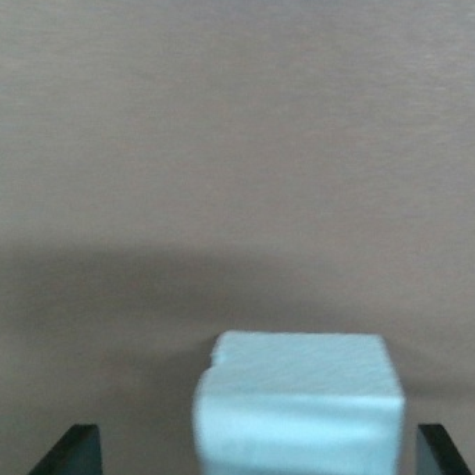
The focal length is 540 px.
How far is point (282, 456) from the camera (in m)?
0.14
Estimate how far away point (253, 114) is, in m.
0.19
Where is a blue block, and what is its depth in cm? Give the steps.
Location: (296, 411)
Edges: (200, 458), (397, 458)
Apparent span = 397 - 200 = 197 px
Physical span ≈ 5.3 cm
Depth = focal length × physical span / apparent span = 540 × 5.3 / 197 = 14.5 cm
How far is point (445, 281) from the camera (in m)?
0.20
